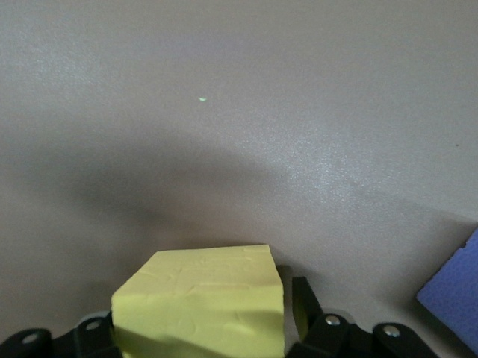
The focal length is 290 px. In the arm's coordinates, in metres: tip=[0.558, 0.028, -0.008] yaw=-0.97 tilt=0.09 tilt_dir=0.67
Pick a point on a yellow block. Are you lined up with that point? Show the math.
Yellow block: pixel (202, 306)
Where the gripper would land: (221, 285)
Error right in the picture ≈ -0.003 m
Error up in the picture ≈ 0.018 m, ignoring height (the point only appears below the landing spot because of the viewpoint)
Picture right, in the arm's axes = (cos(yaw), sin(yaw)) = (cos(-0.97), sin(-0.97)) = (0.565, -0.825)
Picture up, in the arm's axes = (-sin(yaw), cos(yaw)) = (0.825, 0.565)
Move = error right × picture right + error up × picture up = -0.003 × (0.565, -0.825) + 0.018 × (0.825, 0.565) = (0.013, 0.013) m
Goal = tip + move = (0.558, 0.028) + (0.013, 0.013) = (0.571, 0.041) m
Length of the move = √(0.013² + 0.013²) = 0.018 m
Lined up (within 0.02 m)? 0.018 < 0.02, so yes
